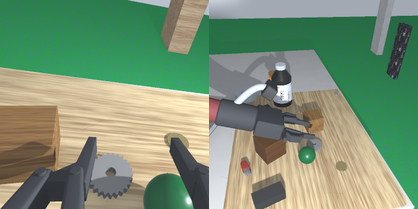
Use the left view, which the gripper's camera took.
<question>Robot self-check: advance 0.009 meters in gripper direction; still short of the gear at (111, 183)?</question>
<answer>Yep.</answer>
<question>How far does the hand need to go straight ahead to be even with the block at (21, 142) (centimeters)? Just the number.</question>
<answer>0.9</answer>
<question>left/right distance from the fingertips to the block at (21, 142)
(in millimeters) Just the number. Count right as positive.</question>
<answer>-77</answer>
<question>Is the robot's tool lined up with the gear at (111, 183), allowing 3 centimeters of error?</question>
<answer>Nope.</answer>
